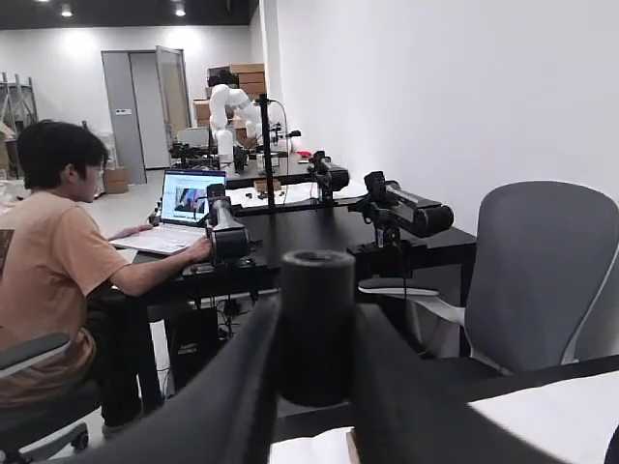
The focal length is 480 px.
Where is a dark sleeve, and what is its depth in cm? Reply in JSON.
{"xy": [314, 280], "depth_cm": 10.8}
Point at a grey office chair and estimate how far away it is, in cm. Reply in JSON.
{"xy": [551, 280], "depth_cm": 113.2}
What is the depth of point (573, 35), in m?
1.103
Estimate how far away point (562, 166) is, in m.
1.196
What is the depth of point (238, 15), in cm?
645.8
